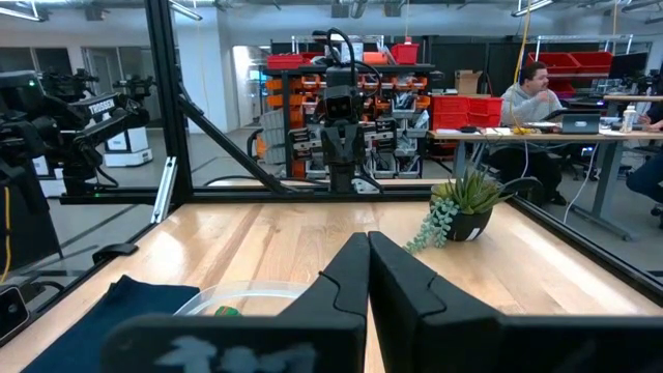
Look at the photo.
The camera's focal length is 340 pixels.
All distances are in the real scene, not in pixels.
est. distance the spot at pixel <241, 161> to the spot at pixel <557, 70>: 4.16m
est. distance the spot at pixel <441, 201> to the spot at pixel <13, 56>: 5.15m
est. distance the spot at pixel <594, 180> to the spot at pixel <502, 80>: 1.38m
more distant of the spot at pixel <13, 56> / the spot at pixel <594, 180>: the spot at pixel <13, 56>
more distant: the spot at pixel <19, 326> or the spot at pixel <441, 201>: the spot at pixel <441, 201>
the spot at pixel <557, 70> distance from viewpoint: 3.64m
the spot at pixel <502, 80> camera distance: 3.68m
